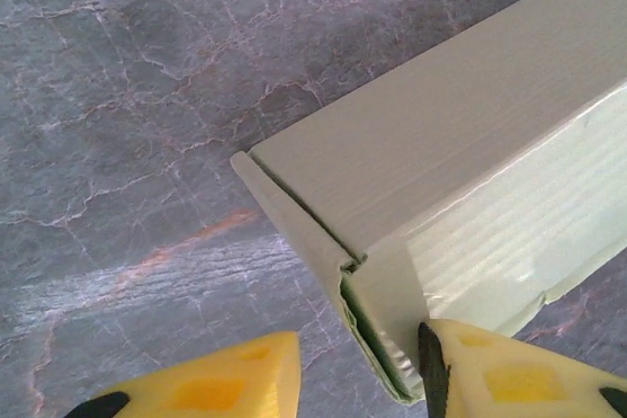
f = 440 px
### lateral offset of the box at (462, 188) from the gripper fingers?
Right 1.9 centimetres.

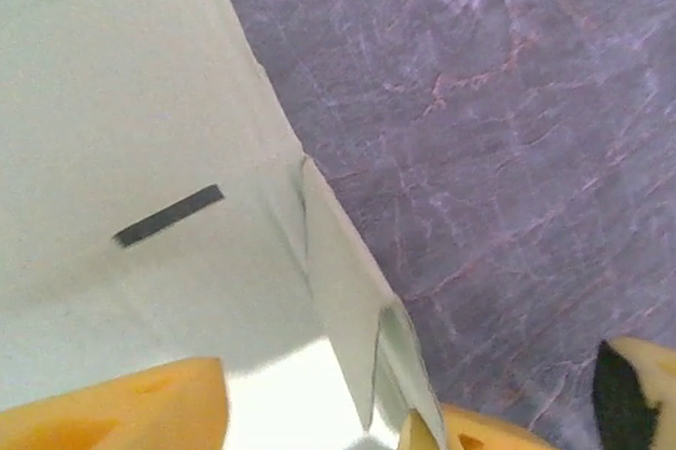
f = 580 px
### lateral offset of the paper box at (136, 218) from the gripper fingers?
Left 7.0 centimetres.

